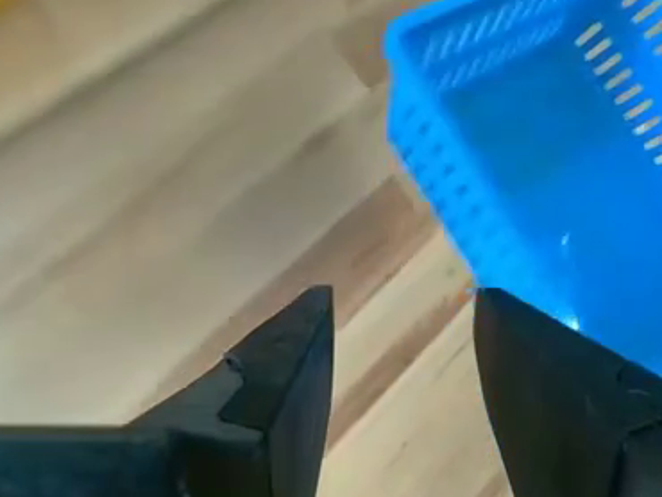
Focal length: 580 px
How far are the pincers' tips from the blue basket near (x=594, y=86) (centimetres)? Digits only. 29.2
